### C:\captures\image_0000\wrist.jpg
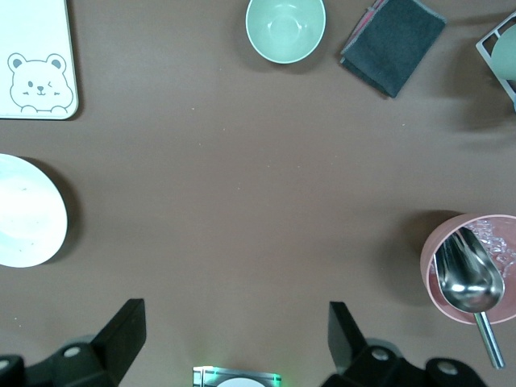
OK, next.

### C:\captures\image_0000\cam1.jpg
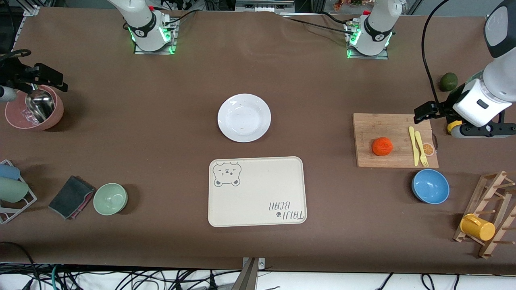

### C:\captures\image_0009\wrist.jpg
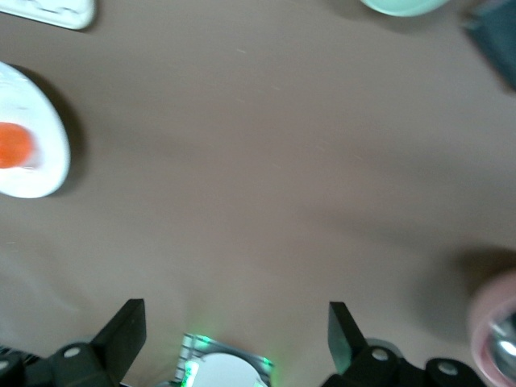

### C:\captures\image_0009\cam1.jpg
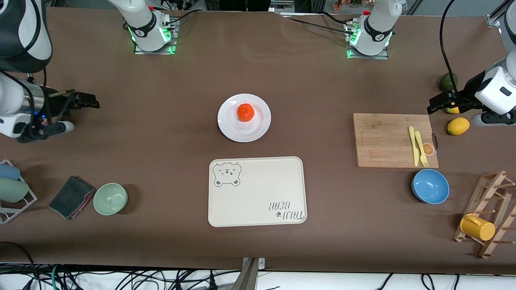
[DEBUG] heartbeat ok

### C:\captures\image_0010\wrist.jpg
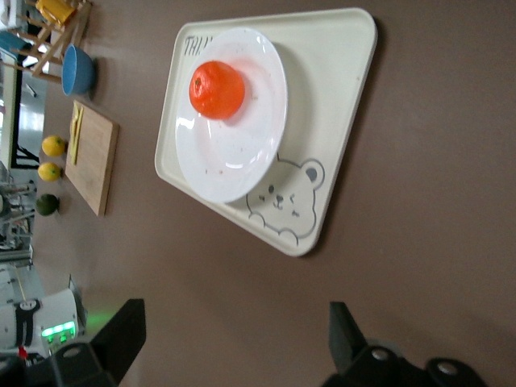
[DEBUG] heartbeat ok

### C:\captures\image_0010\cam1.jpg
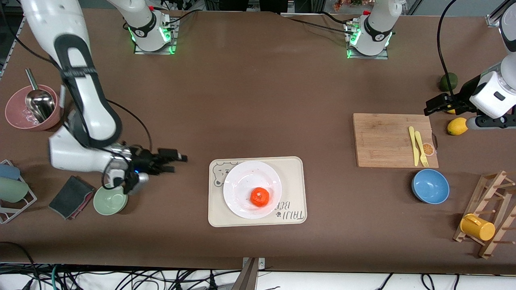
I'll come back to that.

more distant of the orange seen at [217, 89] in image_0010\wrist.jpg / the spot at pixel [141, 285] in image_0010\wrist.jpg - the spot at pixel [141, 285] in image_0010\wrist.jpg
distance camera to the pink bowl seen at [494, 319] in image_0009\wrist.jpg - 416 mm
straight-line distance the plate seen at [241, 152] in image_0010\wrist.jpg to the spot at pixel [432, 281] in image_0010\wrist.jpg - 274 mm
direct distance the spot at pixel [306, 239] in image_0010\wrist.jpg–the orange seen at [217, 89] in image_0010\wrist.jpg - 214 mm
